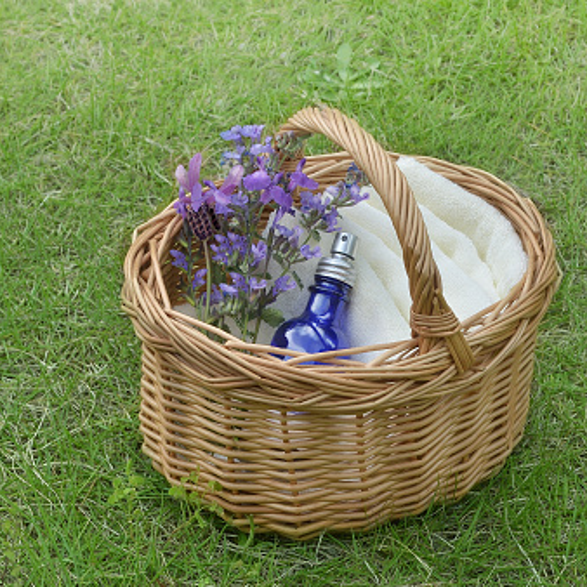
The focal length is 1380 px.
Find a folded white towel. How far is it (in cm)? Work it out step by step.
Location: (382, 268)
Edges: (188, 313), (511, 226)
Apparent size = sqrt((511 - 188)^2 + (313 - 226)^2) = 335 px
True size: about 20.8 cm
Distance from the camera = focal length * true size / apparent size = 1380 * 20.8 / 335 = 85.7 cm
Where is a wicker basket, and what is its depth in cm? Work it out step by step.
Location: (341, 405)
Edges: (143, 447), (549, 301)
Apparent size = sqrt((549 - 143)^2 + (447 - 301)^2) = 431 px
True size: about 23.0 cm
Distance from the camera = focal length * true size / apparent size = 1380 * 23.0 / 431 = 73.6 cm
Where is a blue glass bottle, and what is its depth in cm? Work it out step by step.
Location: (323, 304)
Edges: (303, 351), (353, 235)
Apparent size = sqrt((353 - 303)^2 + (351 - 235)^2) = 126 px
True size: about 7.1 cm
Distance from the camera = focal length * true size / apparent size = 1380 * 7.1 / 126 = 77.8 cm
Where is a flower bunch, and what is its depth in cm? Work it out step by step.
Location: (252, 228)
Edges: (207, 322), (294, 138)
Apparent size = sqrt((294 - 207)^2 + (322 - 138)^2) = 204 px
True size: about 11.5 cm
Distance from the camera = focal length * true size / apparent size = 1380 * 11.5 / 204 = 77.8 cm
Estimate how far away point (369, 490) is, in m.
0.74
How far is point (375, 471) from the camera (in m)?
0.74
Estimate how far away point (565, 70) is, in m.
1.14
